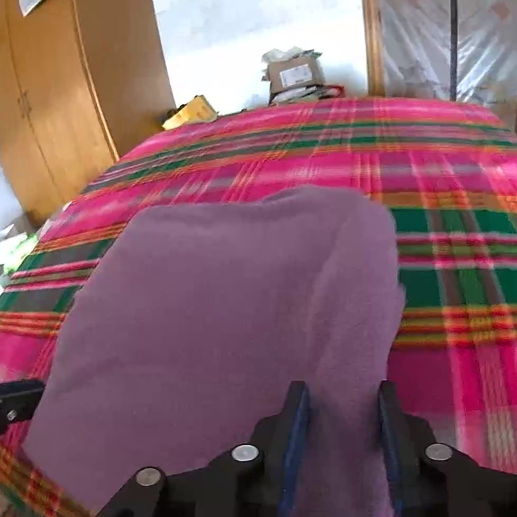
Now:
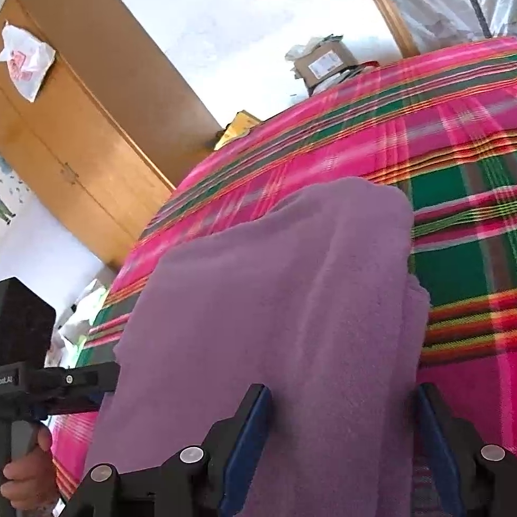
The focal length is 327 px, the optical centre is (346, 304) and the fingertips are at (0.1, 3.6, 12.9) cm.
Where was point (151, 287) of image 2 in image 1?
[123, 241]
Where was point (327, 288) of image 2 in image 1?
[333, 285]
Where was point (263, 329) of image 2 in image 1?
[264, 312]
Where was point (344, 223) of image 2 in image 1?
[347, 228]
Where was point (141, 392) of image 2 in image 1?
[109, 353]
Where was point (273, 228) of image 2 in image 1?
[270, 216]
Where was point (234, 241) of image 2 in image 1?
[226, 217]
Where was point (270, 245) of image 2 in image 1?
[267, 231]
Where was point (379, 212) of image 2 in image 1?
[379, 227]
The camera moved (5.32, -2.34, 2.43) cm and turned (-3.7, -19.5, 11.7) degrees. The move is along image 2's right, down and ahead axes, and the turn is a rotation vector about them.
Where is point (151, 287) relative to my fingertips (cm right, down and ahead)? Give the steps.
Same point in image 1: (123, 241)
Lens distortion: large, but it mostly cancels out here
Without the rotation = (123, 241) rotated by (3.7, 19.5, -11.7) degrees = (249, 260)
Disparity in x = 249 - 151 = 98 px
Pixels from centre = 249 - 346 = -97 px
Depth = (focal length × move right - pixels from centre × move ahead) / disparity = (327 × 5.32 - (-97) × 2.43) / 98 = (1739.64 - (-235.71)) / 98 = 1975.35 / 98 = 20.2 cm
Right of the camera ≈ -13.9 cm
Down from the camera ≈ -1.2 cm
Offset = (right, down, depth) - fingertips = (-13.9, -1.2, 20.2) - (0.1, 3.6, 12.9) = (-14.0, -4.8, 7.3) cm
If I closed now, would that point be between the fingertips? no
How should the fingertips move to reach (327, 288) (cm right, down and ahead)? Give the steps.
Same point in image 1: (333, 285)
Lens distortion: small
Without the rotation = (333, 285) rotated by (3.7, 19.5, -11.7) degrees = (441, 254)
Disparity in x = 441 - 327 = 114 px
Pixels from centre = 441 - 346 = 95 px
Depth = (focal length × move right - pixels from centre × move ahead) / disparity = (327 × 5.32 - 95 × 2.43) / 114 = (1739.64 - 230.85) / 114 = 1508.79 / 114 = 13.2 cm
Right of the camera = (x - centre x) × depth / focal length = (327 - 346) × 13.2 / 327 = -0.8 cm
Down from the camera = (y - centre y) × depth / focal length = (288 - 304) × 13.2 / 327 = -0.6 cm
Offset = (right, down, depth) - fingertips = (-0.8, -0.6, 13.2) - (0.1, 3.6, 12.9) = (-0.9, -4.2, 0.3) cm
If I closed now, would that point be between the fingertips? no
